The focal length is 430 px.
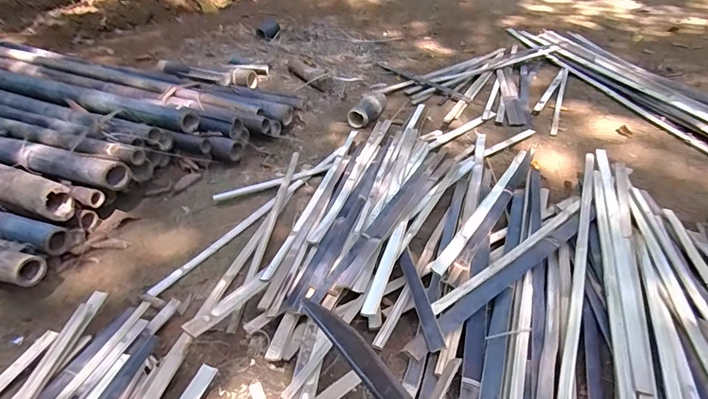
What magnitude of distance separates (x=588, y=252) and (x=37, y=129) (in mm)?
1753

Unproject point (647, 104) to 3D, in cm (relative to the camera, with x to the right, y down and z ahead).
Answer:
(133.6, -43.0, 188.6)

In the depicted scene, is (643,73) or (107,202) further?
(643,73)

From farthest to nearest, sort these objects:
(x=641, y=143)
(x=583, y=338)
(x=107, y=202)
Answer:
(x=641, y=143), (x=107, y=202), (x=583, y=338)

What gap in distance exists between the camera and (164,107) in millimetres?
1632

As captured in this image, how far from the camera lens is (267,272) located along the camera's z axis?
1046 mm

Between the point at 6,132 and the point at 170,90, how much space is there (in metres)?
0.614

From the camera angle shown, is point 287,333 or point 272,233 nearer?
point 287,333

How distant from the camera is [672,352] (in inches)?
30.95

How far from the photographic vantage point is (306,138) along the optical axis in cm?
182.7

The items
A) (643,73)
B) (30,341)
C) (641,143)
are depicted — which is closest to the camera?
(30,341)

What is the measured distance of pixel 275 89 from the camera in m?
2.246

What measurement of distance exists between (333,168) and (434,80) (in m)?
1.035

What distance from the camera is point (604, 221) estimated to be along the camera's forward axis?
1.099 meters

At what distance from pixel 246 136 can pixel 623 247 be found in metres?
1.329

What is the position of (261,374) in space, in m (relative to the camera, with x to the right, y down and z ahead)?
(-0.183, 0.347, 0.865)

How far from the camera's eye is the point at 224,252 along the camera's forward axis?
1218 millimetres

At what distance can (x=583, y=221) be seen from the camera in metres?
1.099

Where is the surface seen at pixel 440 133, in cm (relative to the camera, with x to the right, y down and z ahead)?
(34.8, -26.7, 169.9)

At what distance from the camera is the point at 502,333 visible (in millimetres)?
860

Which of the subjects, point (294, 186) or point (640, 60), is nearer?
point (294, 186)

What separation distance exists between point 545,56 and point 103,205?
232.9 cm

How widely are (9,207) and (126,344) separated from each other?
78.3 centimetres
